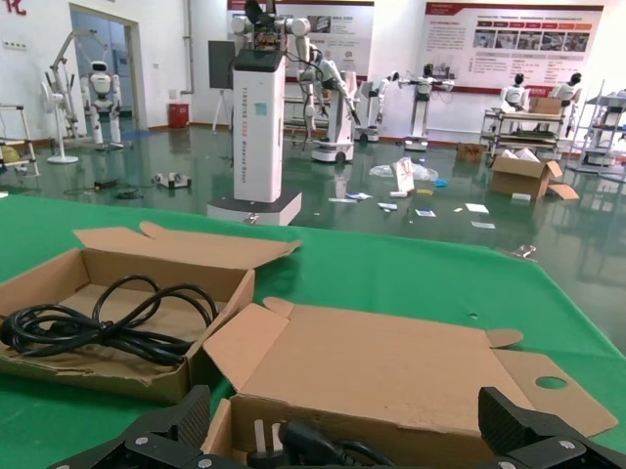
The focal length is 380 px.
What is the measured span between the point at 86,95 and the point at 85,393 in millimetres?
6143

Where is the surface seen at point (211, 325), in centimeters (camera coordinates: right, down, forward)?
(-9.9, 8.5, 36.6)

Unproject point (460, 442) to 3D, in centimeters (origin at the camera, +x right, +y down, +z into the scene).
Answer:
(10.1, 14.4, 26.5)

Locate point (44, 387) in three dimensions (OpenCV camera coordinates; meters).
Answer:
(-0.250, 0.139, 0.350)

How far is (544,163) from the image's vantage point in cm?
410.7

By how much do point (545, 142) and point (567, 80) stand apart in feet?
4.363

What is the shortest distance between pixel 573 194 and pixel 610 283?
2.337 metres

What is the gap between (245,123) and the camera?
2.533 m

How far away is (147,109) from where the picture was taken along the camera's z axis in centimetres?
655.7

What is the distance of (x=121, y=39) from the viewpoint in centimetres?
617.3

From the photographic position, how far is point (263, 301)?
491 mm

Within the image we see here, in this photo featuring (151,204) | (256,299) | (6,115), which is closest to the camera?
(256,299)

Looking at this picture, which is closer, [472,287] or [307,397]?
[307,397]

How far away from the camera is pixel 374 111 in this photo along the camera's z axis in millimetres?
6627

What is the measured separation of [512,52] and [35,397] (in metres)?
7.305

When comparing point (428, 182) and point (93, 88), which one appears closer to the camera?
point (428, 182)

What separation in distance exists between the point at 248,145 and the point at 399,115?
465.9 centimetres

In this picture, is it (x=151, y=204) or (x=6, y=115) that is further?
(x=6, y=115)

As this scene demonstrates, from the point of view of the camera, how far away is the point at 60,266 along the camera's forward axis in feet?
1.588

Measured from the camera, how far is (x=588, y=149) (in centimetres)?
539.5

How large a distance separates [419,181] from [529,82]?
10.224 feet

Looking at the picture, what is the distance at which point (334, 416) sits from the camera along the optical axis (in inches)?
10.85

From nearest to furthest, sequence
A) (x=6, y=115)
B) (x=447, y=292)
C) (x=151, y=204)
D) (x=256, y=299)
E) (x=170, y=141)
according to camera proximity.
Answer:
(x=256, y=299)
(x=447, y=292)
(x=151, y=204)
(x=6, y=115)
(x=170, y=141)
